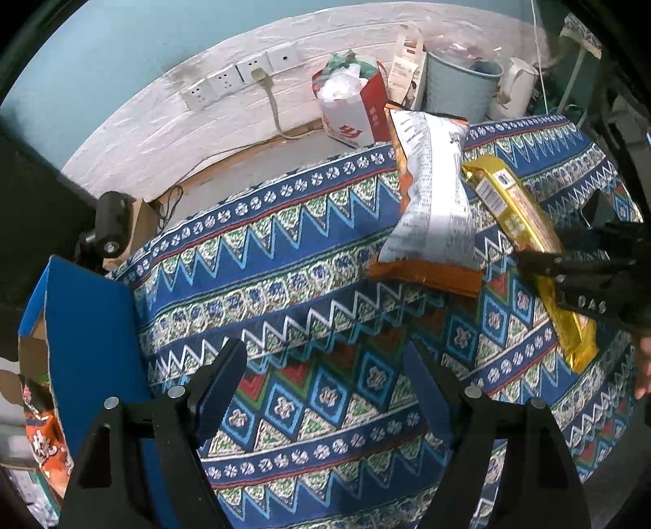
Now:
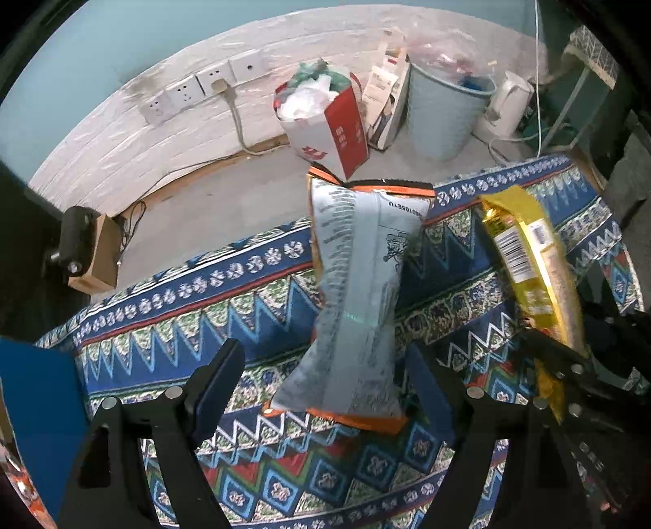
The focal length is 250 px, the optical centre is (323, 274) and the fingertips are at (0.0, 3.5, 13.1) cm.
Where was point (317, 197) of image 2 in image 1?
[397, 116]
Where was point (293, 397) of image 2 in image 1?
[403, 245]
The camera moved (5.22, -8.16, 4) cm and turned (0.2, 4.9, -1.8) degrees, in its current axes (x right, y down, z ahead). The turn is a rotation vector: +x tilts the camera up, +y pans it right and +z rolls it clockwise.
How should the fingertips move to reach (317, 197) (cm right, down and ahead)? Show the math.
Match in image 1: (397, 116)
Lens distortion: too large to triangulate
Estimated depth ≈ 13.2 cm
Right of the camera = (x - centre x) · depth / focal length = (317 - 323) · 13.2 / 250 = -0.3 cm
Down from the camera = (y - centre y) · depth / focal length = (197 - 274) · 13.2 / 250 = -4.1 cm
Offset = (right, down, depth) - fingertips = (-0.3, -4.1, 13.2) - (0.0, 3.5, 13.1) = (-0.3, -7.6, 0.1) cm
Between the fingers? no
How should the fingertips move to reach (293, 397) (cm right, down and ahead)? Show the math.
Match in image 1: (403, 245)
Lens distortion: too large to triangulate
Estimated depth ≈ 11.5 cm
Right of the camera ≈ -1.5 cm
Down from the camera ≈ 6.2 cm
Offset = (right, down, depth) - fingertips = (-1.5, 6.2, 11.5) - (0.0, 3.5, 13.1) = (-1.5, 2.7, -1.6) cm
Between the fingers? no
